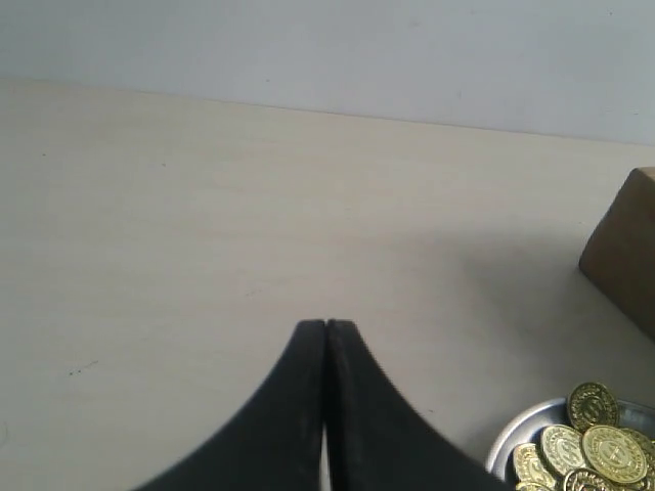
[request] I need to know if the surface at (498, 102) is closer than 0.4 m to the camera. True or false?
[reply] false
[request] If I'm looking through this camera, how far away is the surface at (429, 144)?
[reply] 0.616 m
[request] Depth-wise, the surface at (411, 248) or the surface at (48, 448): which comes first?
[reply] the surface at (48, 448)
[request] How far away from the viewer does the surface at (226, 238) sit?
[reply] 0.418 m
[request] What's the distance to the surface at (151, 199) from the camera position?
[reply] 0.449 m
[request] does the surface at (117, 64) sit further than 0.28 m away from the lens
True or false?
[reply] true
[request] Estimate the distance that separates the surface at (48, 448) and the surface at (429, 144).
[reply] 0.492 m
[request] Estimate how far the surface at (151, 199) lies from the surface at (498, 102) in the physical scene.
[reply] 0.450 m
